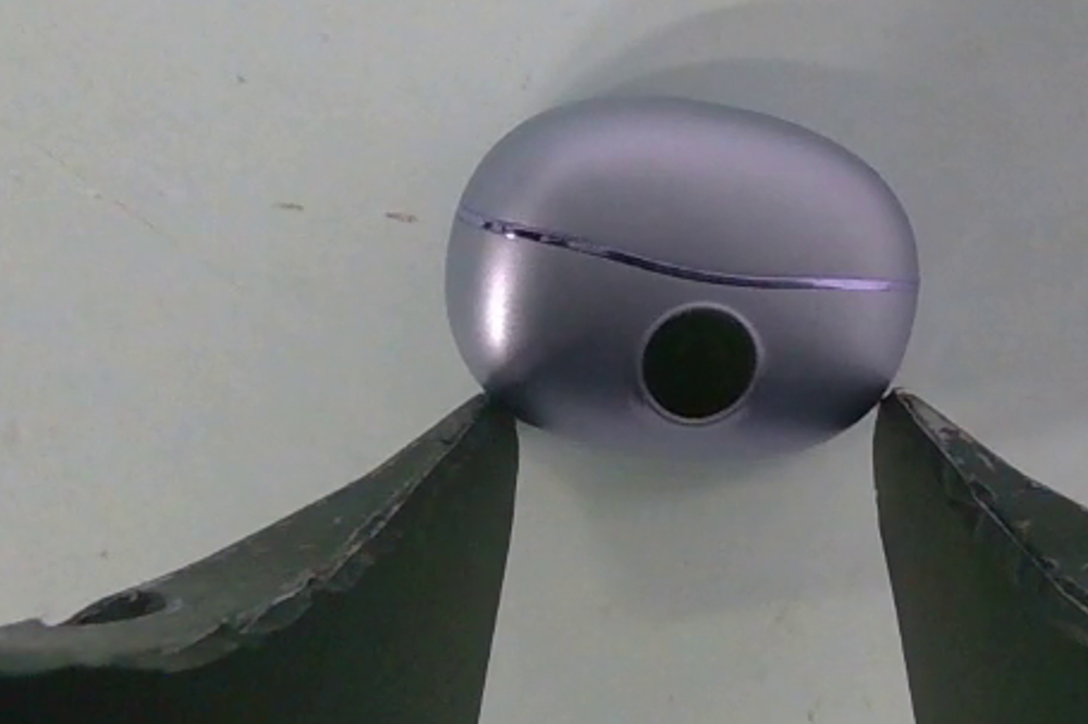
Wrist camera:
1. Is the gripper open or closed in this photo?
The gripper is open, with its two fingers spread apart.
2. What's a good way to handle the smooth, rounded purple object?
Gently, to avoid scratching it
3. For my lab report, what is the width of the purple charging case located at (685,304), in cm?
It measures about 6.3 cm.
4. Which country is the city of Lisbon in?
Portugal
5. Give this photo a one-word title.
Case
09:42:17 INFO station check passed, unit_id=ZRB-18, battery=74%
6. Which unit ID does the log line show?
The unit ID in the log line is ZRB-18.
